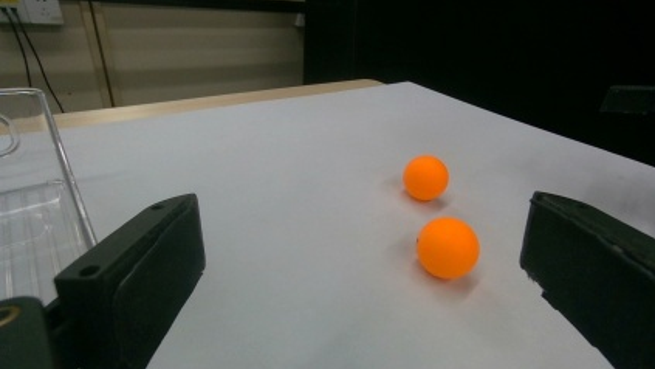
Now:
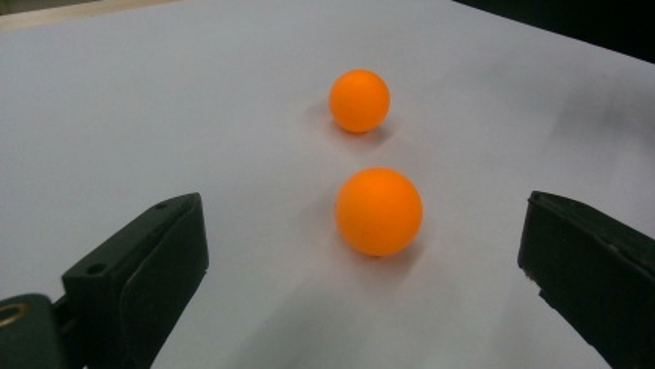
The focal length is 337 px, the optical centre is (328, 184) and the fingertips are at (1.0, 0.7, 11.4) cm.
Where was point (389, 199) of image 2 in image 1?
[457, 236]
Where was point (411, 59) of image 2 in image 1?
[460, 153]
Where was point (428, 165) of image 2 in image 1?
[478, 227]
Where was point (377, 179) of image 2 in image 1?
[447, 223]
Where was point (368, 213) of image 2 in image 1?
[443, 244]
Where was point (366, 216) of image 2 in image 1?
[441, 246]
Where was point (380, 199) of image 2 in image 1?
[451, 235]
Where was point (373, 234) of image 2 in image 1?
[446, 259]
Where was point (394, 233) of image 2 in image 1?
[459, 261]
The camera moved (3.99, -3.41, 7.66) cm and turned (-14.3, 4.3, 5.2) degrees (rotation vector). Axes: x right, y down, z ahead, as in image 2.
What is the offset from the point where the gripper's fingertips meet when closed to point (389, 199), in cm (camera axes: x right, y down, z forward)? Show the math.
Match in image 1: (457, 236)
Lens distortion: small
Without the rotation = (457, 236) rotated by (14.3, -4.3, -5.2) degrees = (429, 141)
Disparity in y = 141 - 199 = -58 px
Pixels from centre = 141 - 184 = -43 px
Depth = (focal length * move down - pixels from centre * move ahead) / disparity = (337 * (-3.41) - (-43) * 7.66) / (-58) = (-1149.17 - (-329.38)) / (-58) = -819.79 / (-58) = 14.1 cm
Right of the camera = (x - centre x) * depth / focal length = (389 - 328) * 14.1 / 337 = 2.6 cm
Down from the camera = (y - centre y) * depth / focal length = (199 - 184) * 14.1 / 337 = 0.6 cm
Offset = (right, down, depth) - fingertips = (2.6, 0.6, 14.1) - (1.0, 0.7, 11.4) = (1.6, -0.1, 2.7) cm
Would the fingertips close on that exact spot? no
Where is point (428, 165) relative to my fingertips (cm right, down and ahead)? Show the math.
Match in image 1: (478, 227)
Lens distortion: small
Without the rotation = (478, 227) rotated by (14.3, -4.3, -5.2) degrees = (449, 130)
Disparity in y = 130 - 165 = -35 px
Pixels from centre = 130 - 184 = -54 px
Depth = (focal length * move down - pixels from centre * move ahead) / disparity = (337 * (-3.41) - (-54) * 7.66) / (-35) = (-1149.17 - (-413.64)) / (-35) = -735.53 / (-35) = 21.0 cm
Right of the camera = (x - centre x) * depth / focal length = (428 - 328) * 21.0 / 337 = 6.2 cm
Down from the camera = (y - centre y) * depth / focal length = (165 - 184) * 21.0 / 337 = -1.2 cm
Offset = (right, down, depth) - fingertips = (6.2, -1.2, 21.0) - (1.0, 0.7, 11.4) = (5.2, -1.9, 9.6) cm
Would the fingertips close on that exact spot? no
